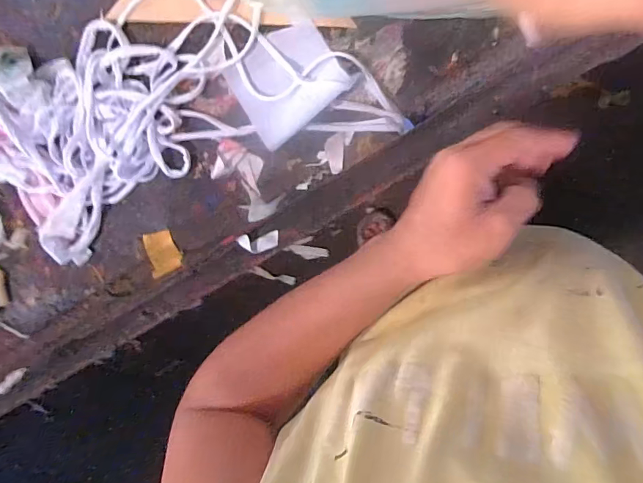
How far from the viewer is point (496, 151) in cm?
34.0

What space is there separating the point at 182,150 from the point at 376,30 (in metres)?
0.248

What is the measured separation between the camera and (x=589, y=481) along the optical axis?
0.224 meters

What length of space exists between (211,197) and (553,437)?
1.301ft

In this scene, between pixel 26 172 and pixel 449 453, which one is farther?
pixel 26 172

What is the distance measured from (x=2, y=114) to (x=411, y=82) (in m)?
0.447

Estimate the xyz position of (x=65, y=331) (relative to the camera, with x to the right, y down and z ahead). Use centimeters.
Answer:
(-32.8, 11.4, 56.4)

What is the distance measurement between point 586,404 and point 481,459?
0.068m

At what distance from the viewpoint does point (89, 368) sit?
0.572 m

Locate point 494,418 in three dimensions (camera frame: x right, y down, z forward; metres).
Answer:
(0.101, 0.104, 0.273)

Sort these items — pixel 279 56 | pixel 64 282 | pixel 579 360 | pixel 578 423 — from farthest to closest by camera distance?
1. pixel 64 282
2. pixel 279 56
3. pixel 579 360
4. pixel 578 423

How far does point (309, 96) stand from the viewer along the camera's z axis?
47.4 centimetres

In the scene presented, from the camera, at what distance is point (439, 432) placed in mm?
269

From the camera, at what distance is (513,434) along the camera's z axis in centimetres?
26.1

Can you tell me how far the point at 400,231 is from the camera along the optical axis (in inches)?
14.69

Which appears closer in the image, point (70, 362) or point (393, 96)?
point (393, 96)

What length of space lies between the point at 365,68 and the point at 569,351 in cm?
32.9

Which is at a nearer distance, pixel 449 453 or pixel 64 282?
pixel 449 453

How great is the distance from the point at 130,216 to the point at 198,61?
19.5 cm

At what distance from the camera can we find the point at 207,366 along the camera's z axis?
41.3 centimetres

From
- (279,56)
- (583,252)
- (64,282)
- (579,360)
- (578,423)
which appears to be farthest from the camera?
(64,282)

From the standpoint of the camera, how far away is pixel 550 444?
9.81 inches

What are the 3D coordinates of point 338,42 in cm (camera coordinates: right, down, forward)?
(1.7, -21.4, 48.5)
